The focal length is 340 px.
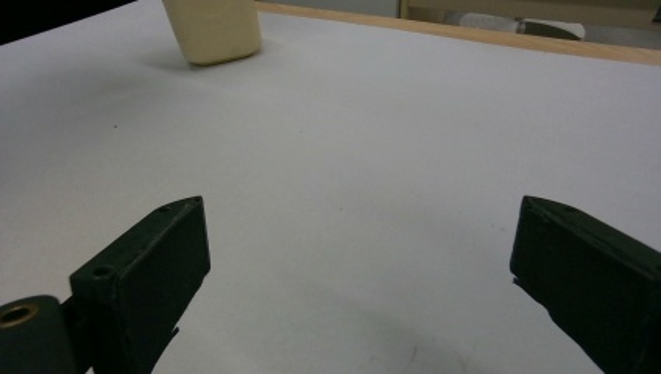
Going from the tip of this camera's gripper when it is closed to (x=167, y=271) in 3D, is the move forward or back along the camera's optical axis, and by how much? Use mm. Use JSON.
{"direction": "back", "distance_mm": 39}

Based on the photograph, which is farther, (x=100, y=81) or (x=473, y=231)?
(x=100, y=81)

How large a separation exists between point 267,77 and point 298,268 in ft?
0.706

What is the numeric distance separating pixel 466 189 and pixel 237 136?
162mm

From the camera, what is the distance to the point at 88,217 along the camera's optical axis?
200mm

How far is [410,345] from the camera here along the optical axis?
135mm

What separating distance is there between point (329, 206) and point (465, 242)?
0.243 feet

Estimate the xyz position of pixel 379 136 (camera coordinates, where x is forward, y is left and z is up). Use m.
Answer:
(0.239, -0.035, 0.035)

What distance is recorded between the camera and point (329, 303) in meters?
0.151

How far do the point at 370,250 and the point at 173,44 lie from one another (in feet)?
1.214

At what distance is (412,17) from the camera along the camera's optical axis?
1.405m

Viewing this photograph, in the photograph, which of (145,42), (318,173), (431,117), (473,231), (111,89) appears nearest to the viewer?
(473,231)

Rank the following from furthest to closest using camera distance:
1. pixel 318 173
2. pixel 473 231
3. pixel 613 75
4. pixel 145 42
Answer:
pixel 145 42
pixel 613 75
pixel 318 173
pixel 473 231

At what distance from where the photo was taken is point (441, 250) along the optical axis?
0.167 metres

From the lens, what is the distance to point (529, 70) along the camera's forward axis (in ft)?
0.963

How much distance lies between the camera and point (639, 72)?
0.278 meters

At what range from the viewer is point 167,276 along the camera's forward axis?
7.4cm

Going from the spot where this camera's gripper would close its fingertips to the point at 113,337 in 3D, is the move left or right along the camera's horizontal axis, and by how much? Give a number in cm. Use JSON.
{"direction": "left", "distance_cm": 4.8}

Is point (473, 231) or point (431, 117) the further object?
point (431, 117)

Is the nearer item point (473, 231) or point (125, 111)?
point (473, 231)

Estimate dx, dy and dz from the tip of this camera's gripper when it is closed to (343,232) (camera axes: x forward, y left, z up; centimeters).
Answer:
(6.7, 0.2, -1.8)

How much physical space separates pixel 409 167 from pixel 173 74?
26.3cm

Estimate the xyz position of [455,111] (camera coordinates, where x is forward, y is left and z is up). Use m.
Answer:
(0.255, -0.095, 0.057)

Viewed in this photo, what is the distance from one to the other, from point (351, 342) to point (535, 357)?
0.071 m

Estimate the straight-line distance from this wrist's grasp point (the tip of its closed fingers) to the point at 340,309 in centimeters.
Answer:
6.0

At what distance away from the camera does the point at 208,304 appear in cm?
15.5

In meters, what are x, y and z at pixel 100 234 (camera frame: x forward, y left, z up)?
(0.190, 0.130, -0.027)
